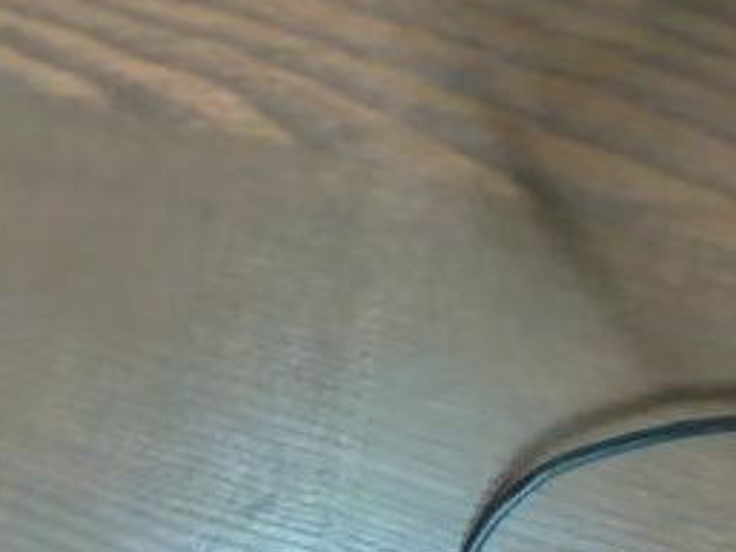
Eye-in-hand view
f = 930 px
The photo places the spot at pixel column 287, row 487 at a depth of 10.9 in.
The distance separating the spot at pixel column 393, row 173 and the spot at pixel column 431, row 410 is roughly 2.8 in.
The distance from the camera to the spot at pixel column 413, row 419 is 10.8 in.
